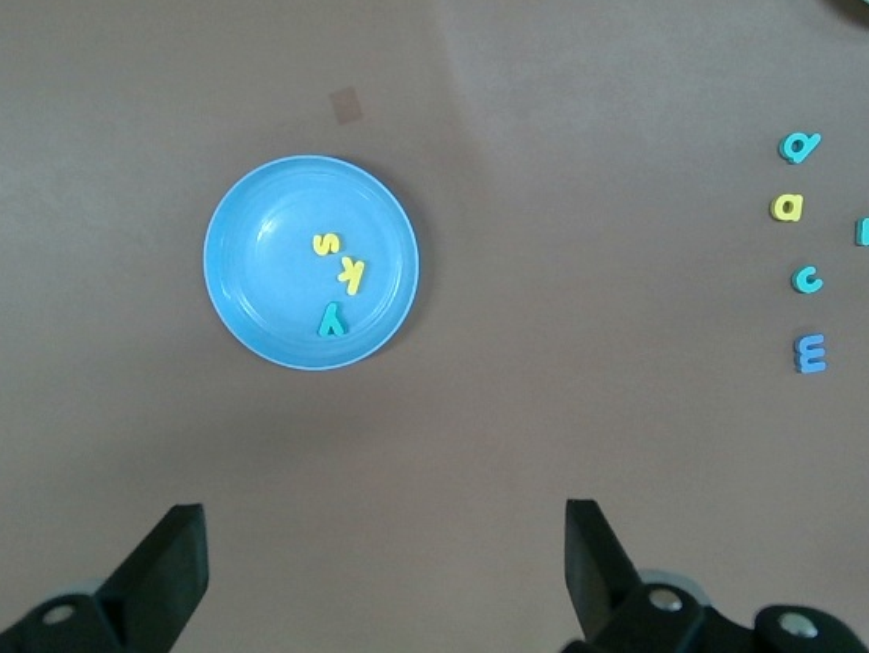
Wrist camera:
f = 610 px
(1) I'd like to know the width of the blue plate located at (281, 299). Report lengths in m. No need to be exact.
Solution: about 0.20 m
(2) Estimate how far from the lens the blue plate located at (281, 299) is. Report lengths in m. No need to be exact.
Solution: about 0.58 m
